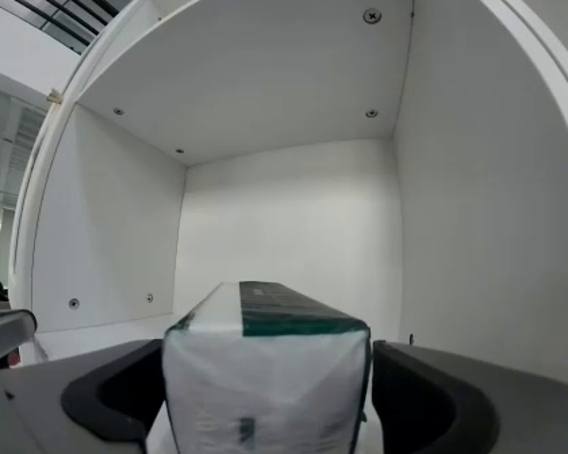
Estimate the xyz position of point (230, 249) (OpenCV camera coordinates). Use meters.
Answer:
(-0.089, 0.037, 0.331)

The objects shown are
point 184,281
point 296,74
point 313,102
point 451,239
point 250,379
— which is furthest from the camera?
point 184,281

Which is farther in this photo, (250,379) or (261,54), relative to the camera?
(261,54)

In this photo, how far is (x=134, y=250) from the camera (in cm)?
27.7

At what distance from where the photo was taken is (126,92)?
0.188 metres

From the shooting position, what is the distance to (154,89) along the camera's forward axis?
0.195m

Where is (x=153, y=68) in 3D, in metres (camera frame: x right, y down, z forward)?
(-0.134, -0.175, 0.166)

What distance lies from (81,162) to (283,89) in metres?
0.276

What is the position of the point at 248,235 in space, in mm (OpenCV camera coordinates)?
(-58, 14, 325)

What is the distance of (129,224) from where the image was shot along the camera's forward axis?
0.886 feet

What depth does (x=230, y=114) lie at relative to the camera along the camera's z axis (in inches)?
9.93

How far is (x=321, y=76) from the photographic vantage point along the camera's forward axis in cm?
19.3

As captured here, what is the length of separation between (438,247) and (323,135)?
224 millimetres

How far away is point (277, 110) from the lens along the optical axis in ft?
0.812

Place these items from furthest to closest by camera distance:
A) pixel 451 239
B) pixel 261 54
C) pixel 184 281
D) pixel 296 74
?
pixel 184 281 → pixel 296 74 → pixel 261 54 → pixel 451 239

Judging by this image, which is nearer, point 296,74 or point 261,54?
point 261,54

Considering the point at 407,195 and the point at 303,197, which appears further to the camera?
the point at 303,197

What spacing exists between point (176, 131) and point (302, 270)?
286 mm

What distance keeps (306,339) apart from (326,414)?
3.8cm

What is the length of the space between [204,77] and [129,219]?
0.765ft

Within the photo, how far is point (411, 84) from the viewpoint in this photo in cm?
16.7

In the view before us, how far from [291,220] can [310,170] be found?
8.3cm

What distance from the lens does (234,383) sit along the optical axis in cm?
6.3
